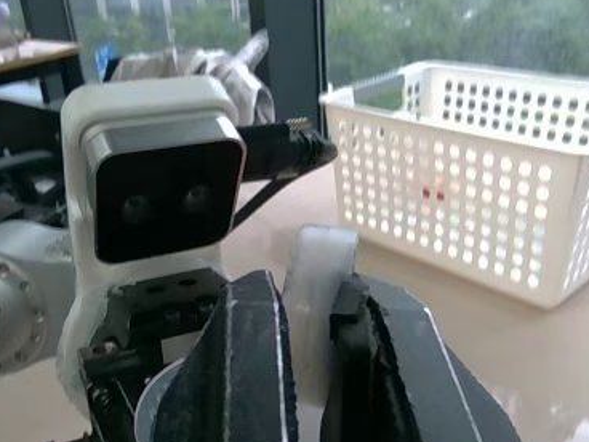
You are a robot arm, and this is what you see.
Depth comparison between pixel (149, 160) and pixel (436, 242): which is farther?
Answer: pixel (436, 242)
How far away does pixel (364, 316) sit from the point where this was shot in mm? Number only.
Answer: 84
How far does pixel (436, 405) lie from the point of view of this shot in mm? Number only.
Answer: 67
Compute the norm of the vector from pixel (436, 242) to pixel (122, 197). Report lengths in mm. Number only.
Answer: 409
Say the depth of pixel (186, 298). Report lengths in mm. Number only.
Answer: 181
Looking at this photo, what's the depth of pixel (111, 279) in mm? Number only.
Answer: 180
From this vantage point, how far off is pixel (122, 197) in mm? Number only.
Answer: 160
